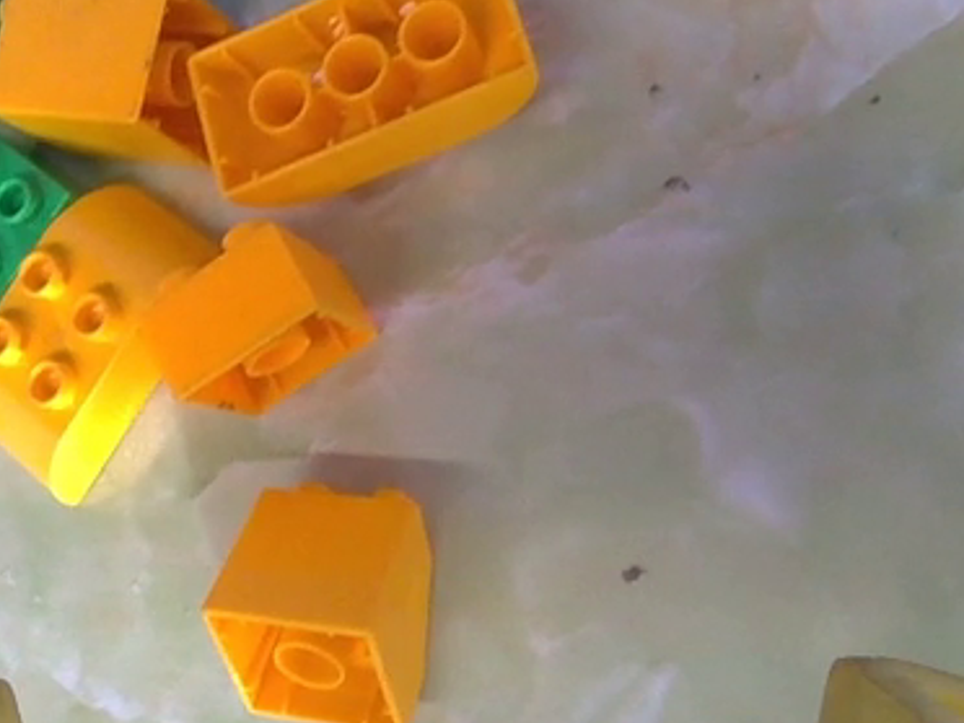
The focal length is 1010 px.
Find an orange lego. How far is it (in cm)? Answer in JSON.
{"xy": [317, 607], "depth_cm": 16.7}
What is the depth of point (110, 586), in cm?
21.3
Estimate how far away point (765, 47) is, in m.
0.187
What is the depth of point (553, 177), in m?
0.197
